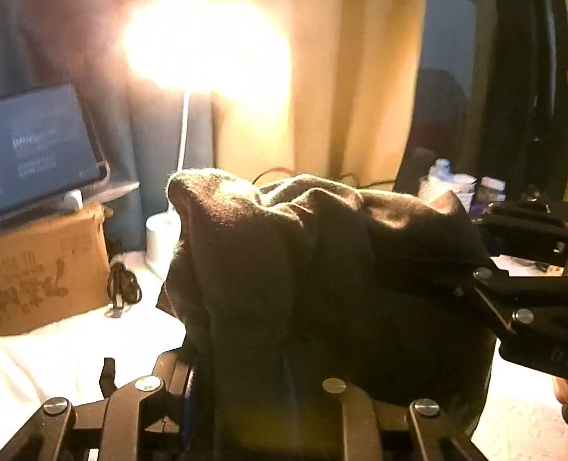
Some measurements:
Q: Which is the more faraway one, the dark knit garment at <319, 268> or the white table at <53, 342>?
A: white table
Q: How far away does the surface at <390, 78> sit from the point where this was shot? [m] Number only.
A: 0.450
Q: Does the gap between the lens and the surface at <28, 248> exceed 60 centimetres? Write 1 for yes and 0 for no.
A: 0
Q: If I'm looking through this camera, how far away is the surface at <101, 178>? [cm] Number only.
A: 31.7
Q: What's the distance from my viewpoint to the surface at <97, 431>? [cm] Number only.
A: 5.5
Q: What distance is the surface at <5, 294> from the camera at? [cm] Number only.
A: 23.0
